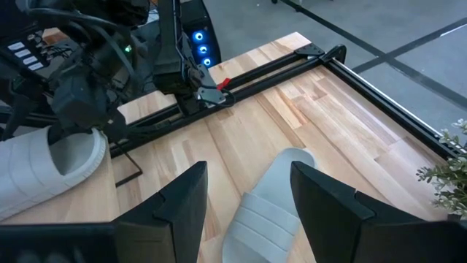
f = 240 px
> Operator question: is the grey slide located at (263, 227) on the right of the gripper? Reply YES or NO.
YES.
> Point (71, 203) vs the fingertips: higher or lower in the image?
In the image, point (71, 203) appears lower than the fingertips.
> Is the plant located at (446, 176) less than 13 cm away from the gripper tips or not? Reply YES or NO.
NO.
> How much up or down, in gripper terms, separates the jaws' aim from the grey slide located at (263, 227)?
The grey slide located at (263, 227) is 20 cm down.
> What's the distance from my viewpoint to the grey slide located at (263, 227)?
The camera is 35 cm from the grey slide located at (263, 227).
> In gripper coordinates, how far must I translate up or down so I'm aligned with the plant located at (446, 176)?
In the end effector's frame, the vertical correction needed to align with the plant located at (446, 176) is 10 cm down.
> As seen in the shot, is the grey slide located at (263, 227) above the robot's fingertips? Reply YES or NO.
NO.
